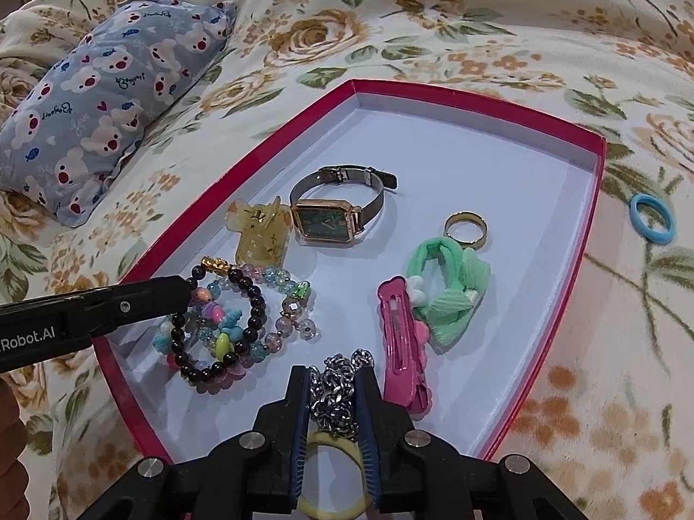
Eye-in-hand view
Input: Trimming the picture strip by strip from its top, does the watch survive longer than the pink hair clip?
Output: no
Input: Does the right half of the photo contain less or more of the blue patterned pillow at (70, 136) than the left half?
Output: less
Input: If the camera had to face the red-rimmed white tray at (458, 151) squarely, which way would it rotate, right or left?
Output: right
